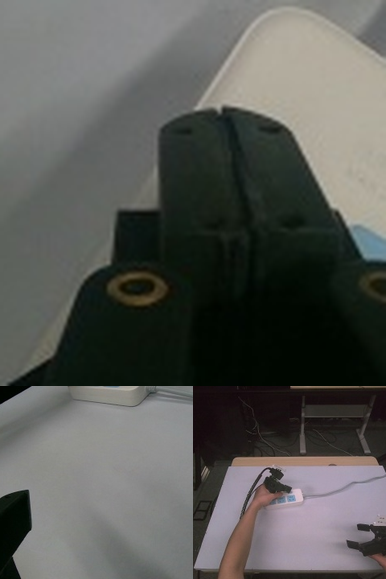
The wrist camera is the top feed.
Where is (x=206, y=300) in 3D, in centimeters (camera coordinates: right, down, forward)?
(0.1, 1.1, 8.0)

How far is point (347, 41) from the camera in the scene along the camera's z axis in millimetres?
133

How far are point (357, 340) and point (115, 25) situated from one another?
4.08 inches

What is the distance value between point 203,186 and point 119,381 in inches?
1.24

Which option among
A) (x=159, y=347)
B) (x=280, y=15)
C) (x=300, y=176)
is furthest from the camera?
(x=280, y=15)

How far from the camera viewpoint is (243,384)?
8.2 centimetres

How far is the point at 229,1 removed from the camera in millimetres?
164

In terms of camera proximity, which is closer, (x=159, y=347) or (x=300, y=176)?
(x=159, y=347)

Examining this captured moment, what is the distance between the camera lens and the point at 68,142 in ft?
0.467

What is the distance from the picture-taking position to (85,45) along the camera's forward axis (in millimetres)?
149

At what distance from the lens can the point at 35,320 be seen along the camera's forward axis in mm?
131

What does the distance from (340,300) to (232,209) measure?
17 mm

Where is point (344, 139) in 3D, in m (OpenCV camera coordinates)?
(0.026, -0.009, 0.126)

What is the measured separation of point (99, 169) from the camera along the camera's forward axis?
0.468 feet

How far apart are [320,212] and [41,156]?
0.073 m

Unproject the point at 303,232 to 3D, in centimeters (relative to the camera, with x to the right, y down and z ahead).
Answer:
(1.2, 0.4, 7.8)

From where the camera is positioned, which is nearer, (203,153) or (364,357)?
(364,357)

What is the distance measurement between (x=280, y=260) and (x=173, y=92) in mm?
81

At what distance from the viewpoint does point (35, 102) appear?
0.142 metres

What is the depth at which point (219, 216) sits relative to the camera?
82mm

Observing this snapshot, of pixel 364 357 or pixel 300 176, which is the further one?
pixel 300 176

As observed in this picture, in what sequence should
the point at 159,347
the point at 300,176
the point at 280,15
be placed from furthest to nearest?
1. the point at 280,15
2. the point at 300,176
3. the point at 159,347
